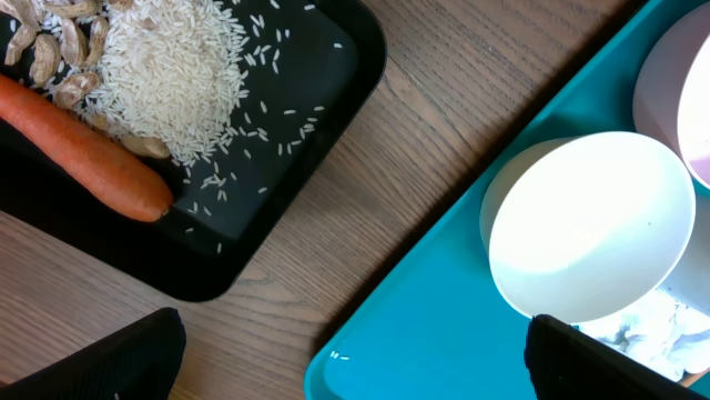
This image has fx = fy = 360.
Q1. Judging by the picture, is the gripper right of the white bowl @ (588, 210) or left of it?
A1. left

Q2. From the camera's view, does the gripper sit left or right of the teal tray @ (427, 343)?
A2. left

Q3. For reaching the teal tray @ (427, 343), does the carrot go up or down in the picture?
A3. down

